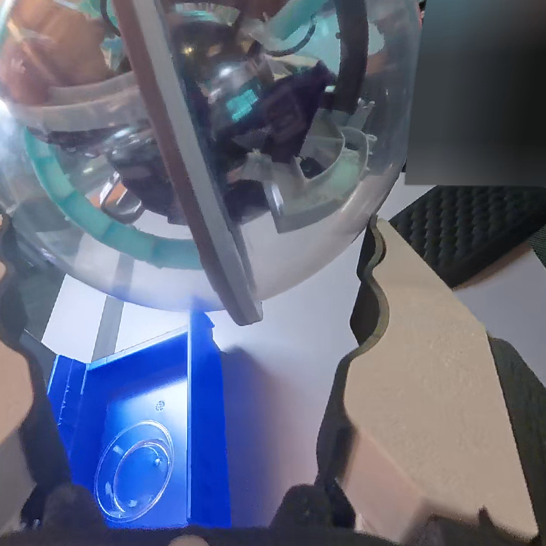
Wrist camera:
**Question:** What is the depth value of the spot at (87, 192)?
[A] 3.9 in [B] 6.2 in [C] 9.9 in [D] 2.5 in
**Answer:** A

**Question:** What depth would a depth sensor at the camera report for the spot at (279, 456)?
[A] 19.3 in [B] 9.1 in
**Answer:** A

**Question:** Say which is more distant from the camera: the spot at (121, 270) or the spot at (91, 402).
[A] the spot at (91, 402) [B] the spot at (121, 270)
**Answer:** A

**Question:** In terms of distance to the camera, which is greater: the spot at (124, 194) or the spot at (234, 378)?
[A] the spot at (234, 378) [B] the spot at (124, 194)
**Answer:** A

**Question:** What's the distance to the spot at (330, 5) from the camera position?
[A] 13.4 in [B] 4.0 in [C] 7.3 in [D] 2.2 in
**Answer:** B

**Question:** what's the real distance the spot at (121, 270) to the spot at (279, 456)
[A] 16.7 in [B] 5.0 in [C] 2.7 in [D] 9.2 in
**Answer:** A

